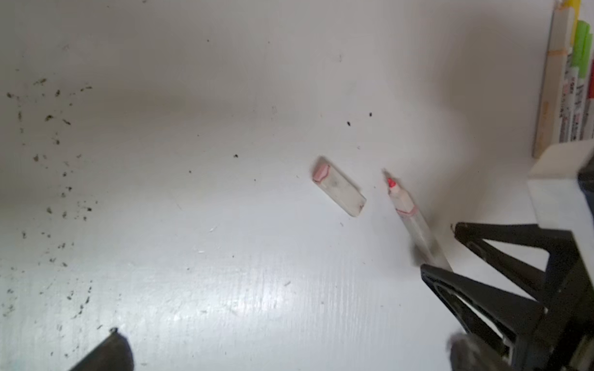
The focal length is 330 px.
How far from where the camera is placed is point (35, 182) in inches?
5.23

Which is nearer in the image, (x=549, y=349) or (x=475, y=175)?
(x=549, y=349)

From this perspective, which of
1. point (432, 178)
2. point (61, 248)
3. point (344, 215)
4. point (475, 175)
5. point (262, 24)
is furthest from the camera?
point (475, 175)

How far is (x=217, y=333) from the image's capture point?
0.182 m

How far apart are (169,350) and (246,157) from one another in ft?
0.333

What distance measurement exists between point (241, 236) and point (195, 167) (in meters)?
0.044

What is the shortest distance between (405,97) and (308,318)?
0.504 ft

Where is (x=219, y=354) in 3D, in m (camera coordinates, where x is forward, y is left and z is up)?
(0.185, 0.043, -0.087)

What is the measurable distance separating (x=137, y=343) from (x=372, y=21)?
21.6 cm

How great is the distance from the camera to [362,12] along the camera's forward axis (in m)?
0.197

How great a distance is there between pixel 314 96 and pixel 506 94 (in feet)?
0.649

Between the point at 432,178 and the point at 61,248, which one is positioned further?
the point at 432,178

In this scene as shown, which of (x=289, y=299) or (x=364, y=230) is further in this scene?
(x=364, y=230)

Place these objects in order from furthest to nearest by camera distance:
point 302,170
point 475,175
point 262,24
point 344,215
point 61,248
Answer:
point 475,175
point 344,215
point 302,170
point 262,24
point 61,248

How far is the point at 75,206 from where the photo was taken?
0.141 m

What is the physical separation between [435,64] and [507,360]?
0.184 meters

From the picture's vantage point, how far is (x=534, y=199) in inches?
5.72

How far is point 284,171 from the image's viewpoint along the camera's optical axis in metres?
0.187

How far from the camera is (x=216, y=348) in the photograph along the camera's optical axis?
0.183 meters

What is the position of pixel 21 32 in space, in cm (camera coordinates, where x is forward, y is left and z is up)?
(12.3, 10.8, 5.6)

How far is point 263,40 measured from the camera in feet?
0.558

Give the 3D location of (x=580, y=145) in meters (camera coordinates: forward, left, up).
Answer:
(0.142, -0.123, 0.016)

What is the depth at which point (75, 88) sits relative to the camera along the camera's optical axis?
0.440 ft
